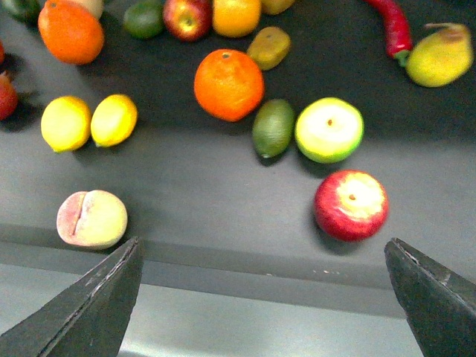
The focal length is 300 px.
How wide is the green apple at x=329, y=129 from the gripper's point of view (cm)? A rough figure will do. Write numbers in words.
nine centimetres

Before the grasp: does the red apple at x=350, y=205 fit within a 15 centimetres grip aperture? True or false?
true

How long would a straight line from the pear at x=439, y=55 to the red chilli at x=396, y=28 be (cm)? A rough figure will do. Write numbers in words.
nine centimetres

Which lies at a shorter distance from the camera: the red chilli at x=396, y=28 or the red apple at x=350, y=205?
the red apple

